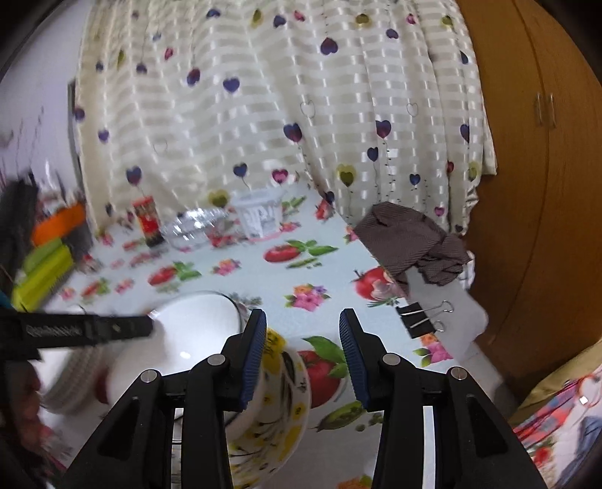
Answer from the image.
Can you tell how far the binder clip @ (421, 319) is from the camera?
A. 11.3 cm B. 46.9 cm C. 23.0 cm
C
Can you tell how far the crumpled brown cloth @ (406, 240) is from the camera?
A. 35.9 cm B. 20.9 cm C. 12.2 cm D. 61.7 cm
D
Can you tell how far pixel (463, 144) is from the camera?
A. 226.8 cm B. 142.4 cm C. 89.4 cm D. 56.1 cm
D
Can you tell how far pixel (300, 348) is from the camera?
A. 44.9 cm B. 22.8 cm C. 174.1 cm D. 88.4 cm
B
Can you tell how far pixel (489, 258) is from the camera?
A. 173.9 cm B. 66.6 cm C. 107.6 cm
B
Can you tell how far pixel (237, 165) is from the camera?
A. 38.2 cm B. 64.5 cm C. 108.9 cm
B
